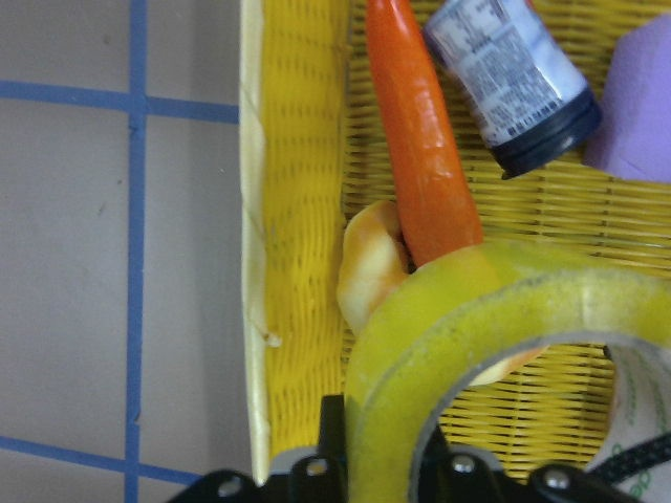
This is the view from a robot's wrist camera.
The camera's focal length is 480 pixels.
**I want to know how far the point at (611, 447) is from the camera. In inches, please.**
6.5 inches

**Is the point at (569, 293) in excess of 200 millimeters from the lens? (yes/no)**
no

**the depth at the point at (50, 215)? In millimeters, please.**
298 millimeters

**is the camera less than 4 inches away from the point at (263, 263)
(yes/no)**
no

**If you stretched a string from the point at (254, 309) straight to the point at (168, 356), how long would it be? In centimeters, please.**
12.4 centimeters

